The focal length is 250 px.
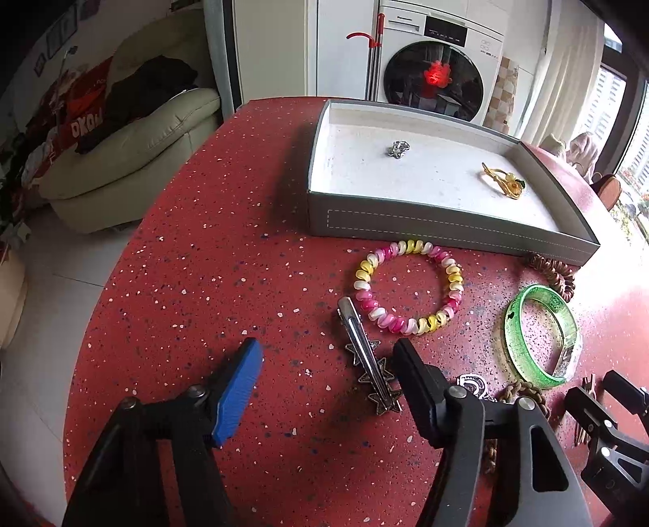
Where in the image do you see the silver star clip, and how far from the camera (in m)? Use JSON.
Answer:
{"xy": [367, 357], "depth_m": 0.119}

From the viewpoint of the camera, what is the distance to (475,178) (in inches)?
8.68

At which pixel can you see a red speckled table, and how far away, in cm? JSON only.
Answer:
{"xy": [211, 260], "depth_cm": 16.0}

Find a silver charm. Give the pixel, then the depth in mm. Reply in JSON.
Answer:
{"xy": [398, 148], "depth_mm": 225}

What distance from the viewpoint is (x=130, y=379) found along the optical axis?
110 millimetres

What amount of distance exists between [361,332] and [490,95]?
140.3cm

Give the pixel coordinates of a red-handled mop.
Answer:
(375, 53)

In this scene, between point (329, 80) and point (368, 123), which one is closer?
point (368, 123)

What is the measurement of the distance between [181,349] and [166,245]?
0.092m

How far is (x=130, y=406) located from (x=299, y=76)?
39.18 inches

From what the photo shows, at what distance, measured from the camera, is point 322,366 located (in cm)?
12.1

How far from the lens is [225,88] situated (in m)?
0.724

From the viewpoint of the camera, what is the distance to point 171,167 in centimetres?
67.1

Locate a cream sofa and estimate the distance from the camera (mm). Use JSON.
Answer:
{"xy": [134, 150], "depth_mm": 563}

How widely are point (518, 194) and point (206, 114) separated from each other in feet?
3.164

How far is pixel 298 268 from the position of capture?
15.5 centimetres

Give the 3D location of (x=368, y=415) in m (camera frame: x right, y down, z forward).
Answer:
(0.020, 0.067, 0.107)

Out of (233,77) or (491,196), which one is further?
(233,77)

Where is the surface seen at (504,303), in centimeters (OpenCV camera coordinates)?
(12.3, 1.8, 14.2)

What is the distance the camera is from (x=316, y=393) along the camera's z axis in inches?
4.47

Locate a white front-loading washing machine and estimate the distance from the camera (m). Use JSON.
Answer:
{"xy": [440, 77], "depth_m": 0.788}

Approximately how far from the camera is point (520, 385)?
0.337 feet

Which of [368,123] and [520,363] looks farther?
[368,123]
